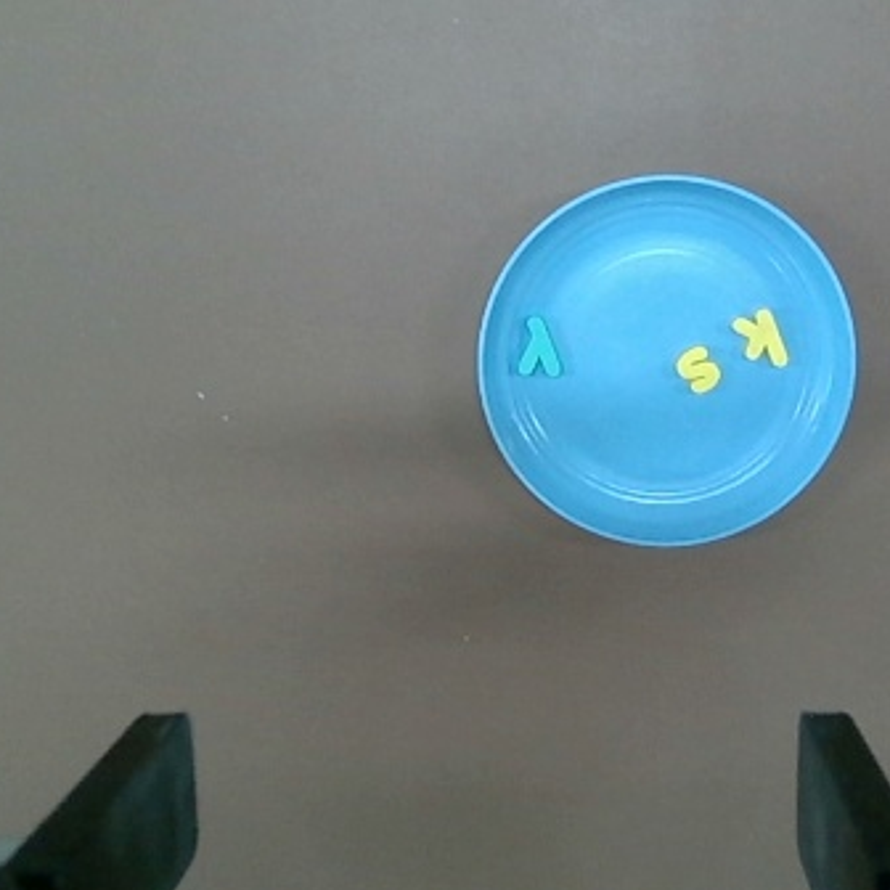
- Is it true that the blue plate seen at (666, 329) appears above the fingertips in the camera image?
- Yes.
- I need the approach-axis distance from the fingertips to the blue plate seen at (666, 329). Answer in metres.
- 0.39 m or so.
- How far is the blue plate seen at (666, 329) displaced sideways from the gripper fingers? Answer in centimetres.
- Maybe 6 cm to the right.
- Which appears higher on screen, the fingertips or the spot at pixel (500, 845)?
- The fingertips are higher in the photo.
